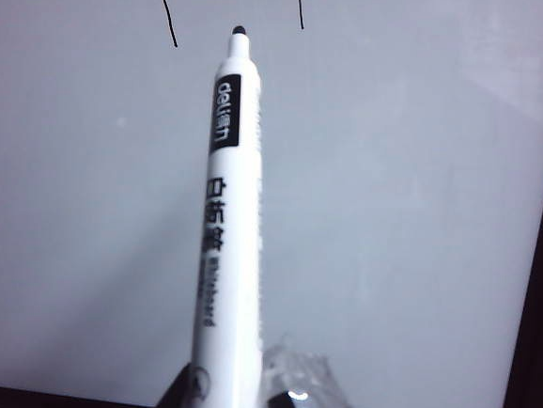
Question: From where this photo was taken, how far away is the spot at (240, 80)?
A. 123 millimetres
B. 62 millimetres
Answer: A. 123 millimetres

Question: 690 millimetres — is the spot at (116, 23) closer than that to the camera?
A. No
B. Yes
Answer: B. Yes

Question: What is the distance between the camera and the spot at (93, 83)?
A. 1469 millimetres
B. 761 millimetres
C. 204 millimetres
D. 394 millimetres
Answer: D. 394 millimetres

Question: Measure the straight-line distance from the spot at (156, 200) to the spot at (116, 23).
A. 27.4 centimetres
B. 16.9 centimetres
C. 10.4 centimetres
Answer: B. 16.9 centimetres

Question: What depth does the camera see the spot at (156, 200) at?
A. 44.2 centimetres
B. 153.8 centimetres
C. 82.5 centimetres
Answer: A. 44.2 centimetres

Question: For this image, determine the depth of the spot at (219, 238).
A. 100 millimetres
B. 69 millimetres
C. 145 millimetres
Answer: A. 100 millimetres

